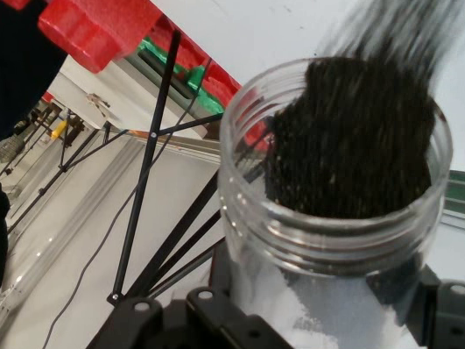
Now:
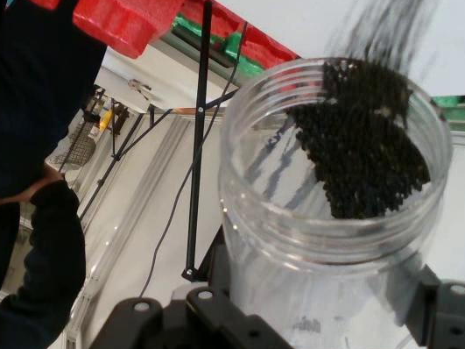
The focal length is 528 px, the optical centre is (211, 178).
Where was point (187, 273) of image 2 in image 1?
[113, 297]
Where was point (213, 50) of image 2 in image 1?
[176, 79]
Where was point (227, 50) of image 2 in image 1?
[189, 81]
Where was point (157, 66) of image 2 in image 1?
[118, 84]
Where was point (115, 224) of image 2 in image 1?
[50, 236]
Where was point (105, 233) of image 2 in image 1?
[38, 244]
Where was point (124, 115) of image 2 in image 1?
[79, 127]
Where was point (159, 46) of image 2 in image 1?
[123, 65]
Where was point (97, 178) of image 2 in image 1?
[40, 186]
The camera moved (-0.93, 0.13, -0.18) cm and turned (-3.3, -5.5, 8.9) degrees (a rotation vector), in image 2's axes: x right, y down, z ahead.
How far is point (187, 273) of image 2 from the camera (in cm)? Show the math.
Match in image 1: (113, 297)
Lens distortion: small
With the camera's turn undone = (113, 297) rotated by (3.3, 5.5, -8.9) degrees = (182, 274)
Shift in x = 182 - 187 = -5 px, too small to triangulate
Depth by eye ≈ 97.1 cm
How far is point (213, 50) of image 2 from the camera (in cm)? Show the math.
Match in image 1: (176, 79)
Lens distortion: small
With the camera's turn undone = (176, 79) rotated by (3.3, 5.5, -8.9) degrees = (209, 50)
Shift in x = 209 - 213 = -4 px, too small to triangulate
Depth by eye ≈ 120.3 cm
